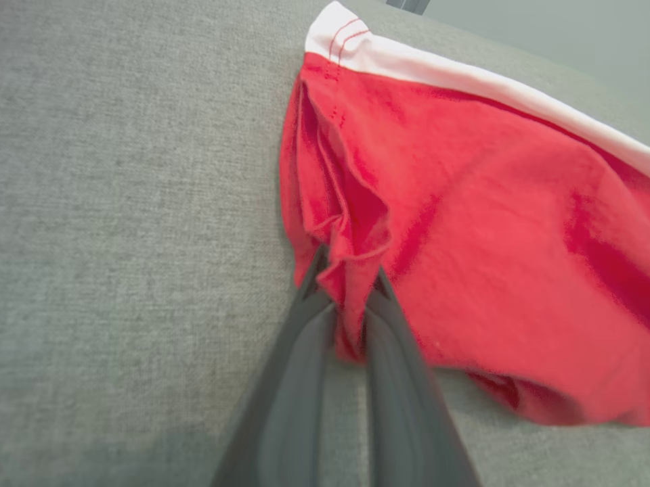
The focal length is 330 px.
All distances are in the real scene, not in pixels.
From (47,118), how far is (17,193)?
0.03 m

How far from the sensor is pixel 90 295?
89 millimetres

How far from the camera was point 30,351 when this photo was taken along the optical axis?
80 mm

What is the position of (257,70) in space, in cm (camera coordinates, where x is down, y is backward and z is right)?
(-8.1, -15.2, -3.1)

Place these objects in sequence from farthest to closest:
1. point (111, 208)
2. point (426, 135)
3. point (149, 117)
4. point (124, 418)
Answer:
1. point (426, 135)
2. point (149, 117)
3. point (111, 208)
4. point (124, 418)

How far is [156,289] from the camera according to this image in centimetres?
9.4

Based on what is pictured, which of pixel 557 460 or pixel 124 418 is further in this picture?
pixel 557 460

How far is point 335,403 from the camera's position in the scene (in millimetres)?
94

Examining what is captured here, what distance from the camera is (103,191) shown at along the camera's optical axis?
0.336ft

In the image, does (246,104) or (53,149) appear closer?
(53,149)

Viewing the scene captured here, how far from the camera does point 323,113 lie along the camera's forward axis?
0.13 m

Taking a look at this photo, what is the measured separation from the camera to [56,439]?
0.07 m

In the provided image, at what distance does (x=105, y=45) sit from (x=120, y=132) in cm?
5.0

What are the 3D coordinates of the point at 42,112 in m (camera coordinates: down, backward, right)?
(-0.044, -0.109, -0.096)

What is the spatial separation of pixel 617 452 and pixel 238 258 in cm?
15.3

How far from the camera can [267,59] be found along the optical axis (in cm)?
15.8

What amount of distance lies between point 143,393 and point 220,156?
0.262ft

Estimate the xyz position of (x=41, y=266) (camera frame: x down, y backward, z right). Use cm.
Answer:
(0.6, -8.8, -7.6)

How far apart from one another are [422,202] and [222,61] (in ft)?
0.36

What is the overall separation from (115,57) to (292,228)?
4.06 inches

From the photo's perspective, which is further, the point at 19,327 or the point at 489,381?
the point at 489,381

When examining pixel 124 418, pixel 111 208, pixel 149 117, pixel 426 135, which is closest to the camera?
pixel 124 418

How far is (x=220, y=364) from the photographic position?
3.56 inches
